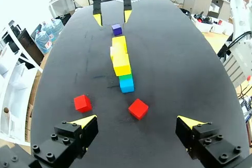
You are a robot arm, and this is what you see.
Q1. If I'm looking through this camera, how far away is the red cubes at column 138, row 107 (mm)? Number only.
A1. 214

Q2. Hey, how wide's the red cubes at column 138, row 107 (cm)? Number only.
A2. 3.4

